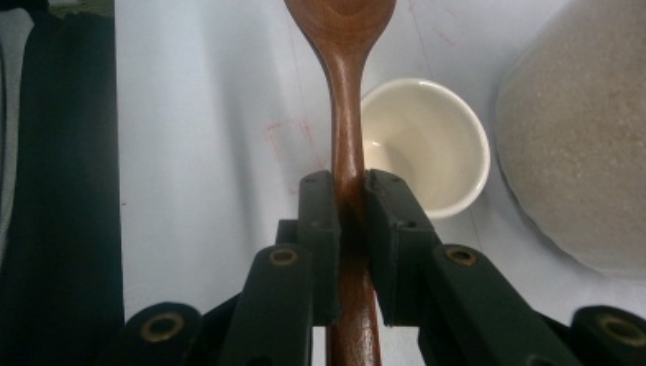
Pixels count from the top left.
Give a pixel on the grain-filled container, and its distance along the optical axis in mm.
(594, 123), 150 millimeters
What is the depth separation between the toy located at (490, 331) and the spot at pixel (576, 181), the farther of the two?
The camera can't see the toy from here.
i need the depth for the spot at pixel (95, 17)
328 millimeters
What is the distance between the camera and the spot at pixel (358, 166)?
99 millimeters
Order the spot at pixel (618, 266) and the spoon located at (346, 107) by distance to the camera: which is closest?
the spoon located at (346, 107)
